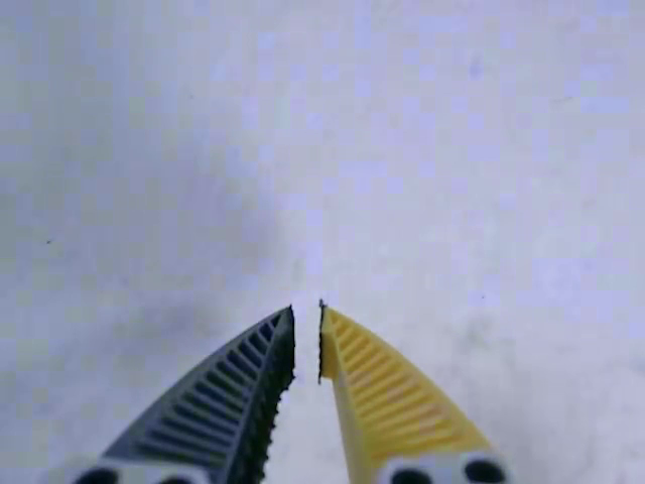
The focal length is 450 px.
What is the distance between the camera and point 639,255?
183 mm

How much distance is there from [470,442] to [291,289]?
0.268 feet

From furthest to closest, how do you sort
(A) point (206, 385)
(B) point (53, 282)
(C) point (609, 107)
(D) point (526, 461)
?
(C) point (609, 107) → (D) point (526, 461) → (B) point (53, 282) → (A) point (206, 385)

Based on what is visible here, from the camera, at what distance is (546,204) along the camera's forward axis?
0.176m

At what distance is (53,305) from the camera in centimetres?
13.8

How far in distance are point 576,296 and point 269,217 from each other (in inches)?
4.76

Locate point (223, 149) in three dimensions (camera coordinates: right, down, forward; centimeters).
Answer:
(-3.3, -3.1, 15.2)

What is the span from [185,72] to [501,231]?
126mm

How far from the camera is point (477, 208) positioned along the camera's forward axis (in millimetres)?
170

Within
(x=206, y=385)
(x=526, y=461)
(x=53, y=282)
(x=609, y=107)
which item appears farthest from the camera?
(x=609, y=107)

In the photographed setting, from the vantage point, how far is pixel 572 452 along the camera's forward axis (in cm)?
16.8

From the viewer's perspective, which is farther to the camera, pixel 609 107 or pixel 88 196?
pixel 609 107

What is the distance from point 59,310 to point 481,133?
157 mm

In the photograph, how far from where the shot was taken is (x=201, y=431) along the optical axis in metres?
0.084

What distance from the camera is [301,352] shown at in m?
0.151

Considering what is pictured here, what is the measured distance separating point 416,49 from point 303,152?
60 mm

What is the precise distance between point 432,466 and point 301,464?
0.276 feet

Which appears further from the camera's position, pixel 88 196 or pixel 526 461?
pixel 526 461

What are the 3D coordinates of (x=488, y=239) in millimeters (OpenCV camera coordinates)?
(62, -1, 170)

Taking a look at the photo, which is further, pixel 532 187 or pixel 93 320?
pixel 532 187

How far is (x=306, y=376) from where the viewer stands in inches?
5.93

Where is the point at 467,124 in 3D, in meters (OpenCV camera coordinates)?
(0.055, -0.045, 0.173)

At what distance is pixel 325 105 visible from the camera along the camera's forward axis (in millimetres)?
162
